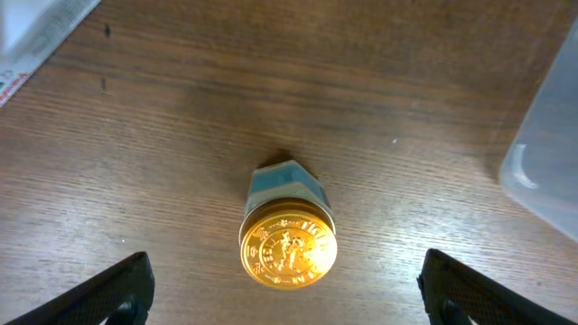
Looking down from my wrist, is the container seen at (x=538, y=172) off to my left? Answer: No
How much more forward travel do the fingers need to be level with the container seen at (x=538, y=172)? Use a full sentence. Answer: The fingertips would draw even with the container seen at (x=538, y=172) after a forward move of 3.1 inches.
